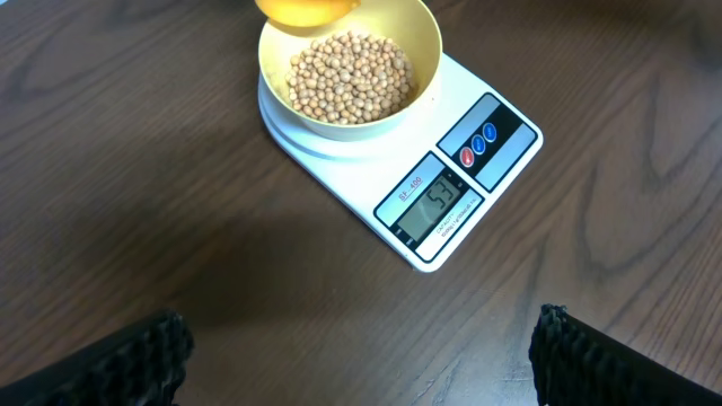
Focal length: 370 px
Query: What is the fingertip distance to the scale at column 420, row 178?
Result: It's 18.9 centimetres.
Query: Work out how far the gripper fingertips are from the bowl at column 399, row 20.
Result: It measures 24.0 centimetres.
